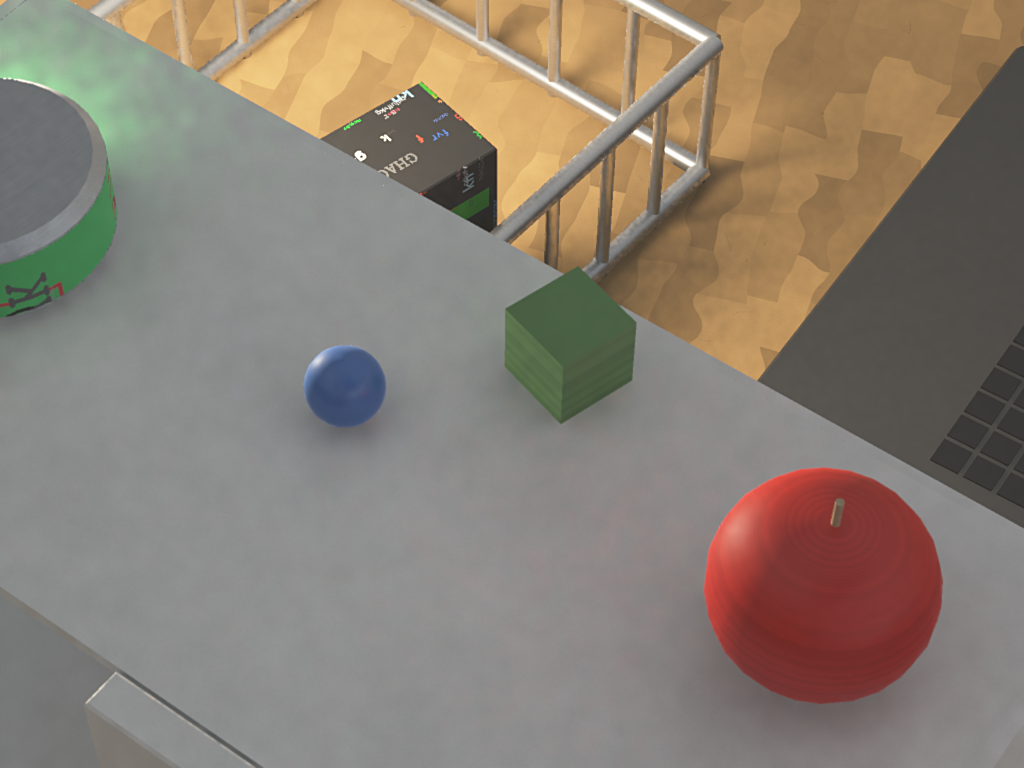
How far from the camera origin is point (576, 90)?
52.82 inches

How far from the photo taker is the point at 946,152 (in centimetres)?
131.5

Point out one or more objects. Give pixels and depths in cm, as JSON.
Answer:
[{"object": "cube", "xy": [569, 344], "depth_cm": 71.1}]

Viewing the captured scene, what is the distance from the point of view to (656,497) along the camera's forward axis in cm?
71.2

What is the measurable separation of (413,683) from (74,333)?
0.173m

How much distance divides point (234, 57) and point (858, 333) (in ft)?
1.337

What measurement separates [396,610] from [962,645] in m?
0.168

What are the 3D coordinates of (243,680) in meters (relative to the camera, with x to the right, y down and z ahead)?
(-0.078, 0.086, 0.670)

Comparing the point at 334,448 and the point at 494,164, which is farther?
the point at 494,164

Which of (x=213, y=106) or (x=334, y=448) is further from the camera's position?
(x=213, y=106)

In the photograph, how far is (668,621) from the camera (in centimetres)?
68.4

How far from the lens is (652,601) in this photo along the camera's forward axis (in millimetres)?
688

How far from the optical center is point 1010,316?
124.0 centimetres

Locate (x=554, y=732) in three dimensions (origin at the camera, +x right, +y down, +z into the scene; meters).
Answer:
(0.012, 0.100, 0.661)

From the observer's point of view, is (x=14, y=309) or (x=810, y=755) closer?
(x=810, y=755)

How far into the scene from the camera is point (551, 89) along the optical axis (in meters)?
1.348

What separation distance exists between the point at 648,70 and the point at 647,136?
6.8 cm

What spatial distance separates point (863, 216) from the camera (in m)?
1.300
